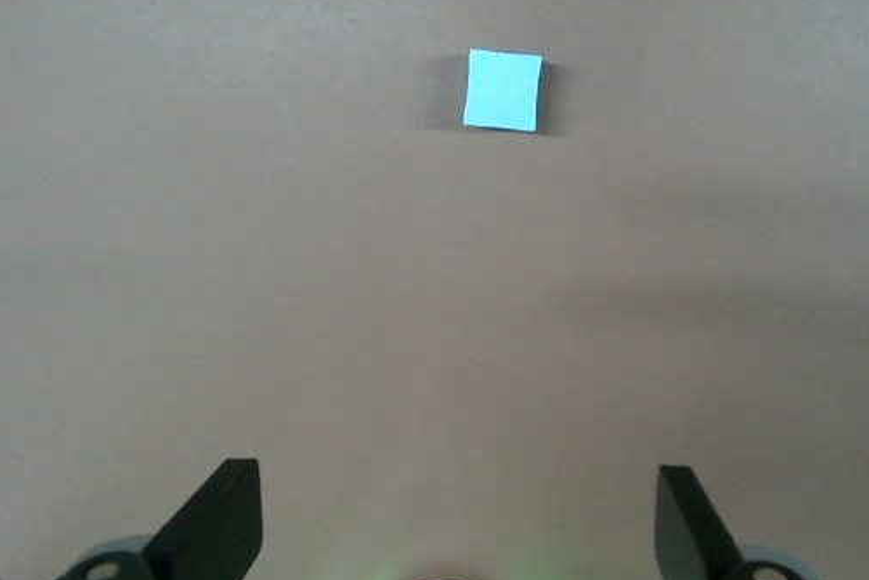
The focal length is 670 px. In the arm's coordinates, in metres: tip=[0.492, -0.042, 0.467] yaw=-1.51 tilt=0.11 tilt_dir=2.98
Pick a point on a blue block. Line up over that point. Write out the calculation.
Blue block: at (502, 94)
Where the gripper would land: (502, 219)
Gap right in the image ≈ 0.003 m
Gap up in the image ≈ 0.111 m
Image right, in the arm's axes = (cos(yaw), sin(yaw)) = (cos(-1.51), sin(-1.51)) = (0.061, -0.998)
Image up, in the arm's axes = (-sin(yaw), cos(yaw)) = (0.998, 0.061)
Move = gap right * image right + gap up * image up = 0.003 * (0.061, -0.998) + 0.111 * (0.998, 0.061) = (0.111, 0.004) m
Goal = tip + move = (0.492, -0.042) + (0.111, 0.004) = (0.603, -0.038) m
Distance to move = sqrt(0.111^2 + 0.004^2) = 0.111 m
Lined up before moving (within 0.02 m)? 0.111 >= 0.02, so no
